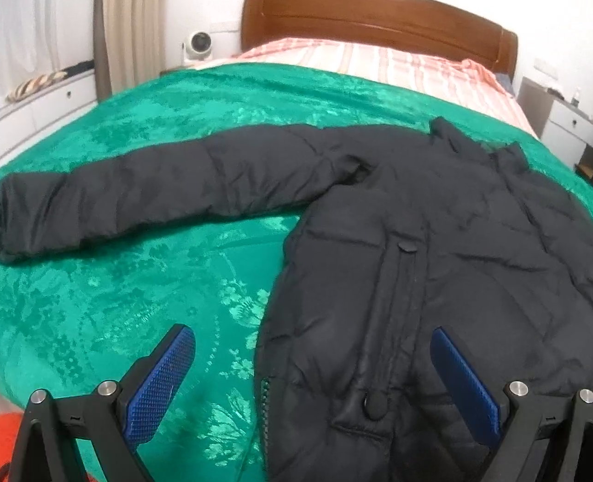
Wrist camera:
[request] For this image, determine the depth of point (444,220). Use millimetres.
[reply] The camera is 251 millimetres from point (444,220).
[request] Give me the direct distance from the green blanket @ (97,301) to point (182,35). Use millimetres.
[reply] About 2356 millimetres.
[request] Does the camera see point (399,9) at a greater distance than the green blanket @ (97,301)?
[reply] Yep.
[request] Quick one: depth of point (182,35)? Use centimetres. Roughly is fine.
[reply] I'd say 167 centimetres.
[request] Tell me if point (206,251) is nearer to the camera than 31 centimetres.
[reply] Yep.
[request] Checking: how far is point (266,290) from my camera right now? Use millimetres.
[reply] The camera is 214 millimetres from point (266,290).
